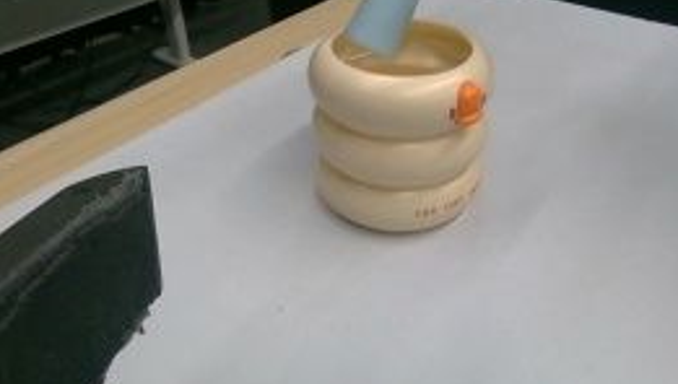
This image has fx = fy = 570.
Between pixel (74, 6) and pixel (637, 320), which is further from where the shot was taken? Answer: Pixel (74, 6)
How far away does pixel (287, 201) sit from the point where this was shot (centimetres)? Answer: 36.1 cm
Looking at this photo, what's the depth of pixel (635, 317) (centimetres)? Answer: 28.0 cm
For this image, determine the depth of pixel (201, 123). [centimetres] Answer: 43.5 cm
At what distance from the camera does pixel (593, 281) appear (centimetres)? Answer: 29.9 cm
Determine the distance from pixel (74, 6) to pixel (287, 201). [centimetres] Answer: 162.1 cm
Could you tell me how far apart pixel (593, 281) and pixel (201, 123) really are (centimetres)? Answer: 29.5 cm
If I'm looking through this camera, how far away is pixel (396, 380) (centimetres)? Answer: 26.1 cm
